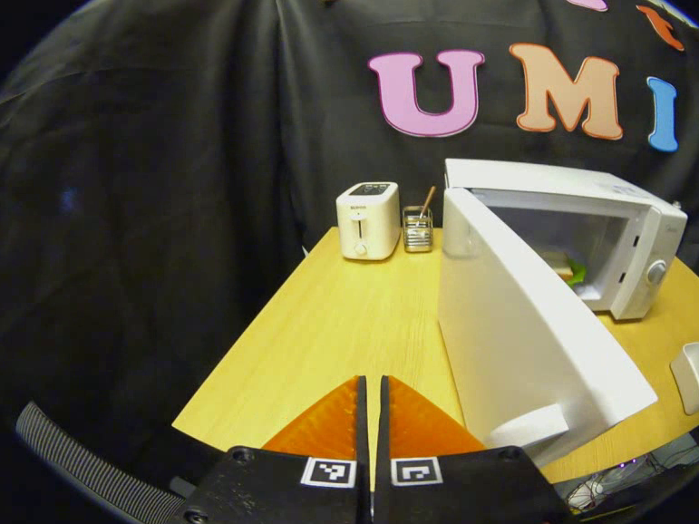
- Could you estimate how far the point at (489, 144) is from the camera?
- Approx. 25.0 inches
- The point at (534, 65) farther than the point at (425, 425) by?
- Approx. 14.2 inches
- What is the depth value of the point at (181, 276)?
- Approx. 21.8 inches
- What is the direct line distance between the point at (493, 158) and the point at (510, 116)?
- Approx. 5.6 inches
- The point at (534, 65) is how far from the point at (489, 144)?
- Approx. 11.9 inches
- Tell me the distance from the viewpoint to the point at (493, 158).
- Approx. 25.6 inches
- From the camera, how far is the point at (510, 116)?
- Approx. 22.3 inches
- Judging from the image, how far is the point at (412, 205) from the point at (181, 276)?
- Approx. 25.0 inches
